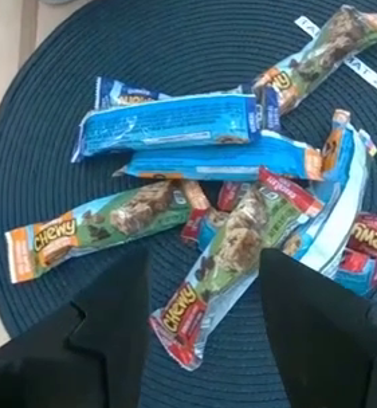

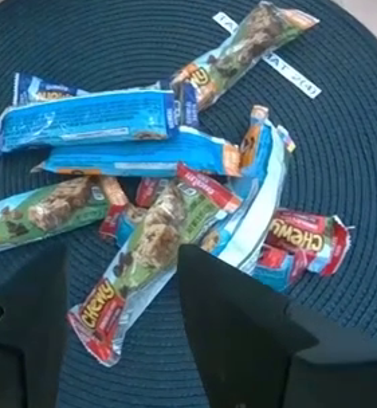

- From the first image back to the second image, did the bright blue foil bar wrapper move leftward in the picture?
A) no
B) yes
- B) yes
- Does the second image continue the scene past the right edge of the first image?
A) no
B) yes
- B) yes
